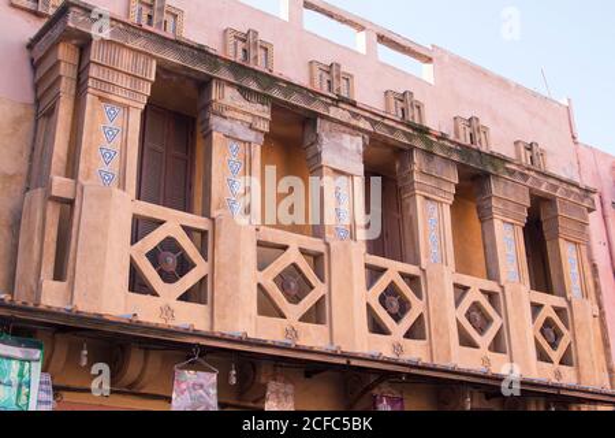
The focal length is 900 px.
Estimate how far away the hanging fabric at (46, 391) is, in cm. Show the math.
Edges: (47, 372), (45, 410)
Real size: about 28.2 cm
Apparent size = sqrt((47 - 45)^2 + (410 - 372)^2) = 38 px
Distance from the camera = focal length * real size / apparent size = 900 * 28.2 / 38 = 667.9 cm
